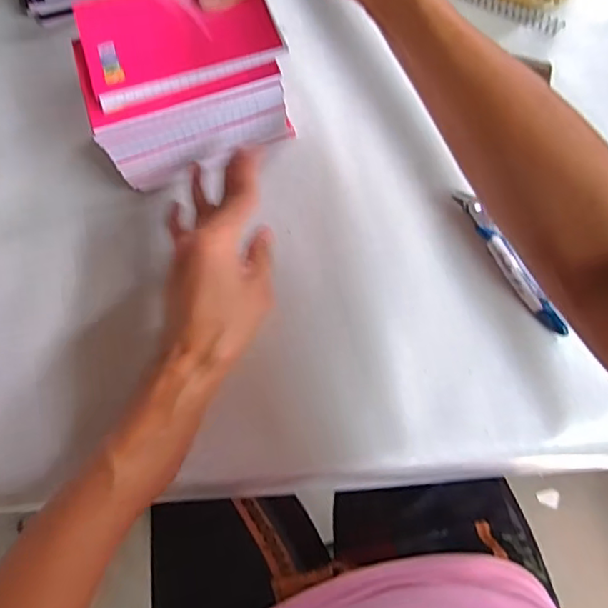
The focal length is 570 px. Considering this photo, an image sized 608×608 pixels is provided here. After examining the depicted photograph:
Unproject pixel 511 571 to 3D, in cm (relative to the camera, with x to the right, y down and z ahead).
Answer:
(16.5, 21.0, 51.0)

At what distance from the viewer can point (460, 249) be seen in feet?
1.413

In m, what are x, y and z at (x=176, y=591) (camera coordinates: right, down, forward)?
(-0.118, 0.252, 0.546)

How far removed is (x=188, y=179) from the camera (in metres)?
0.396

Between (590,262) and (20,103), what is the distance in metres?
0.439

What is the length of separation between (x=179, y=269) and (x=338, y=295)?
0.447 ft

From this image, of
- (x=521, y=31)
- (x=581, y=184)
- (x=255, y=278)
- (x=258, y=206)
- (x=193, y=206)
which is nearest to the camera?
(x=581, y=184)

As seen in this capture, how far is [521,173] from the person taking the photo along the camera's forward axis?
0.283 metres

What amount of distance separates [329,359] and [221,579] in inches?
9.91

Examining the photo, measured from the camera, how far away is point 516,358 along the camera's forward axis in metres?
0.414

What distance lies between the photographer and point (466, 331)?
42.2cm

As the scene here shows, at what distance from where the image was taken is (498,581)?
49.9 cm

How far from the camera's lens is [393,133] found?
0.458 m

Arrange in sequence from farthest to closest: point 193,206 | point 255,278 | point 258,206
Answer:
point 258,206
point 193,206
point 255,278

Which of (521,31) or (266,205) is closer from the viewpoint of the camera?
(266,205)

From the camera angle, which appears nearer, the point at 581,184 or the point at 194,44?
the point at 581,184

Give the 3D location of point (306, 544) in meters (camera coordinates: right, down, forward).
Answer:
(-0.001, 0.219, 0.572)

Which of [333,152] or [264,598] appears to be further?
[264,598]

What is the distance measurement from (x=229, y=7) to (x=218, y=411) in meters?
0.282

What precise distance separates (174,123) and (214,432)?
0.217 meters

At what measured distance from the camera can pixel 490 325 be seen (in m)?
0.420

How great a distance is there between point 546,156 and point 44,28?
44.3cm

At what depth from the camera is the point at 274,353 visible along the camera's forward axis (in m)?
0.413
